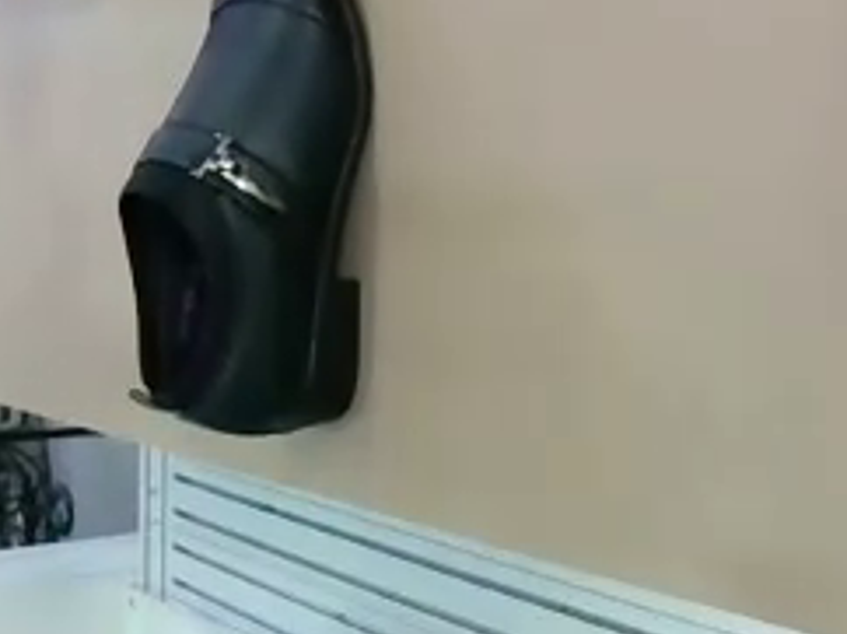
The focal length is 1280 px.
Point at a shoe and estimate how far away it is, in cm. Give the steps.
Position in the image: (232, 201)
Edges: (144, 155), (357, 165)
Apparent span = sqrt((357 - 144)^2 + (165 - 155)^2) = 213 px
Physical span ≈ 10.0 cm
Depth = focal length * physical span / apparent span = 1280 * 10.0 / 213 = 60.1 cm
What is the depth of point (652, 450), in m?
0.480
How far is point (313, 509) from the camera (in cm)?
90.3
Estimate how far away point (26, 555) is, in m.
2.314
